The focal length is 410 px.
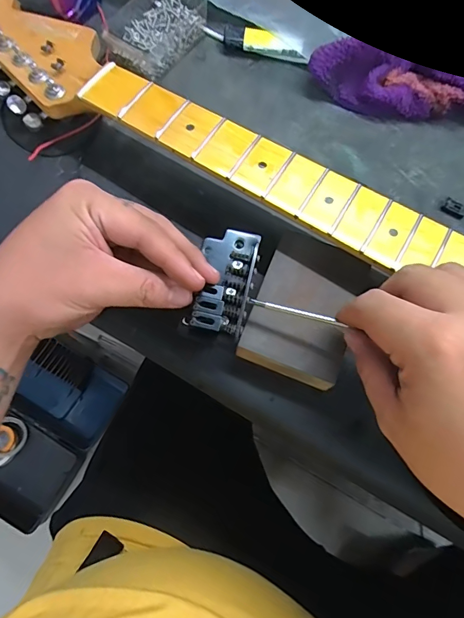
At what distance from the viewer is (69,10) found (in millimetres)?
389

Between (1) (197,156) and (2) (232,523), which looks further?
(2) (232,523)

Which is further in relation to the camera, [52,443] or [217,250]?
[52,443]

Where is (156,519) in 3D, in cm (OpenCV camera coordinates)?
(-9.6, 26.5, 51.0)

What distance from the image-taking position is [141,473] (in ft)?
1.713

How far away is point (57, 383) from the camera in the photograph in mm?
991

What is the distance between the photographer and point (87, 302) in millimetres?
239

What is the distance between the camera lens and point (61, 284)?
0.744 feet

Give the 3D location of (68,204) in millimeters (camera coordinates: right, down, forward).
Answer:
(-94, -60, 234)

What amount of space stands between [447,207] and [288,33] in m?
0.224

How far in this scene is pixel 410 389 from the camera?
18.4 centimetres

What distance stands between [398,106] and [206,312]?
0.269 m

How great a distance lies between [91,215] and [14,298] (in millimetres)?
64

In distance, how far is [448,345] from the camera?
0.565 ft

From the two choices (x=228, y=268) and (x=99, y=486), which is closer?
(x=228, y=268)

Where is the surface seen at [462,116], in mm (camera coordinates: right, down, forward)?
(218, -183, 384)

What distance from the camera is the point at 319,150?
0.364 metres

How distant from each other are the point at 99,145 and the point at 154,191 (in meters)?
0.068

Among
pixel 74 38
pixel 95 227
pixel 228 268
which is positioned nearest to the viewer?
pixel 95 227

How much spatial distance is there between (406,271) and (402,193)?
163mm

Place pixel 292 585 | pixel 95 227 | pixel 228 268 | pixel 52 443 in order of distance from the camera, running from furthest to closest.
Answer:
pixel 52 443
pixel 292 585
pixel 228 268
pixel 95 227

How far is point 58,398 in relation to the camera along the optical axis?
3.224ft
